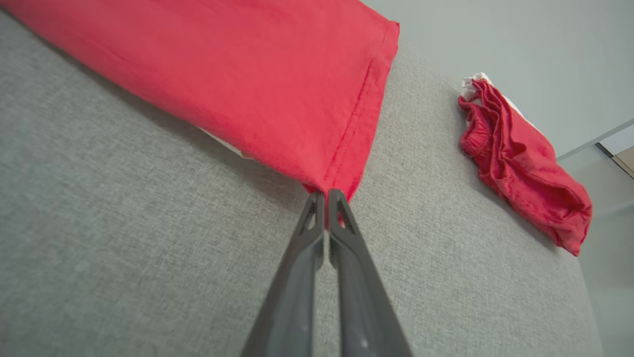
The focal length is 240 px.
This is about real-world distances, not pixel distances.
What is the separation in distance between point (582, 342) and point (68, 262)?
356 millimetres

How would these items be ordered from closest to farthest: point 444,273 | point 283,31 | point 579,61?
point 444,273 < point 283,31 < point 579,61

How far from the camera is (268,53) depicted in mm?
167

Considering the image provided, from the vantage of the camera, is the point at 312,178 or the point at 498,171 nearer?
the point at 312,178

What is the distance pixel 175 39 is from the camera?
138 mm

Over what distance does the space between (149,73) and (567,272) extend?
381mm

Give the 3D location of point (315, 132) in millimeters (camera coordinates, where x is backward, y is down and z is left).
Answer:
(-150, -28, 0)

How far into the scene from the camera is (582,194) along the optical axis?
0.196 meters

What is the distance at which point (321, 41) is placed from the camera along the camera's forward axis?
0.204 m

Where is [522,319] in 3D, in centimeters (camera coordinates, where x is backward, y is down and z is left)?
(-17.0, 10.3, -14.9)

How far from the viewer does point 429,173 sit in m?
0.192

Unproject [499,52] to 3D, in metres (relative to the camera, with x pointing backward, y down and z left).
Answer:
(-0.564, -0.297, -0.435)

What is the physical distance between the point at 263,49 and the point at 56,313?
17.0 cm

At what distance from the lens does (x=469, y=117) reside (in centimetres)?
25.9

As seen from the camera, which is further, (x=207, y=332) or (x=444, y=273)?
(x=444, y=273)

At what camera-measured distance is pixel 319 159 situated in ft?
0.461

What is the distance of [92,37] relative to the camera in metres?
0.115

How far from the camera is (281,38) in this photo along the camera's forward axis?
181 mm

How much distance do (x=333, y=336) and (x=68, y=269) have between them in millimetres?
110

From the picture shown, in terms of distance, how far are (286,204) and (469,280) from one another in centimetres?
13.5

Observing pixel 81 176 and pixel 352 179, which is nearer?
pixel 81 176

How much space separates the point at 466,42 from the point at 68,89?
71.9 cm

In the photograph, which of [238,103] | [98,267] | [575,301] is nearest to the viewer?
[98,267]
